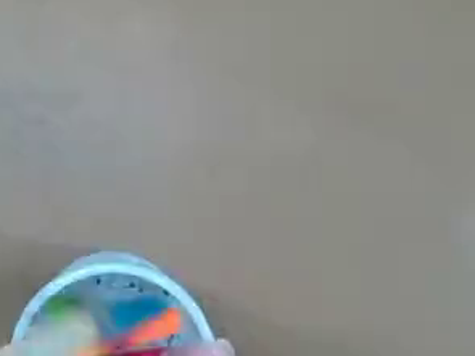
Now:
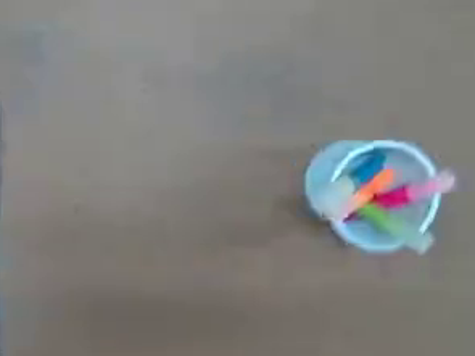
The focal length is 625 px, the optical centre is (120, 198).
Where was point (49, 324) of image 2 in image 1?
out of view
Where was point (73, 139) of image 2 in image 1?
out of view
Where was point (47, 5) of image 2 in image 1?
out of view
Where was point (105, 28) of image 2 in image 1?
out of view
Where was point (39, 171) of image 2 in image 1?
out of view
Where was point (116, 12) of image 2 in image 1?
out of view
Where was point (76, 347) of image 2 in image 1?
out of view
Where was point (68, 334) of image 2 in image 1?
out of view
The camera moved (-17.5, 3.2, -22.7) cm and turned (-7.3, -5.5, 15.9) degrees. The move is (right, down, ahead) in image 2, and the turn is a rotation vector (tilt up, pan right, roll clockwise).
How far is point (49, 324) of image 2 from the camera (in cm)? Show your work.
Match in image 1: out of view, so can't triangulate
Depth by eye ≈ 62.9 cm
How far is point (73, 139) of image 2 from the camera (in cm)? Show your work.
Match in image 1: out of view, so can't triangulate
Depth by eye ≈ 60.0 cm
